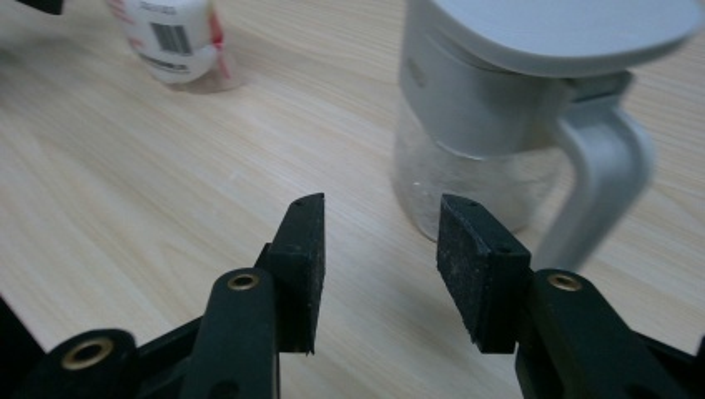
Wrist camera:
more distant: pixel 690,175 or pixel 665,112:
pixel 665,112
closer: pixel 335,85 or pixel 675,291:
pixel 675,291
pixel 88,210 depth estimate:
8.3 inches
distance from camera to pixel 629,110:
9.8 inches
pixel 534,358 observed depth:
2.7 inches
